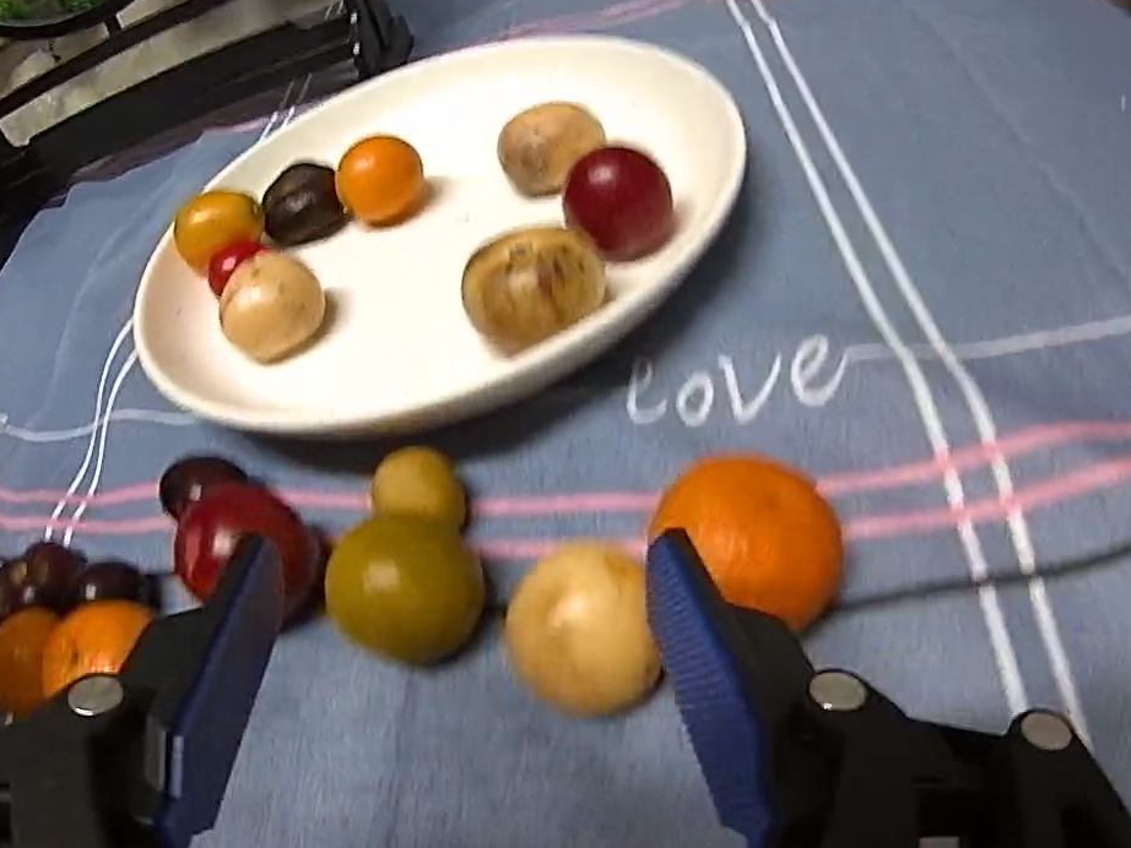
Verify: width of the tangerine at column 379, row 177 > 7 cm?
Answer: no
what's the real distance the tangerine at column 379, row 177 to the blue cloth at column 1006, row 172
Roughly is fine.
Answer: about 25 cm
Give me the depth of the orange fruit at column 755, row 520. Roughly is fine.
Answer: about 14 cm
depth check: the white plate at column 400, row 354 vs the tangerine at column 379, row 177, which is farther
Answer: the tangerine
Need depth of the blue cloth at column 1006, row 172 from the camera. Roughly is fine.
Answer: about 22 cm
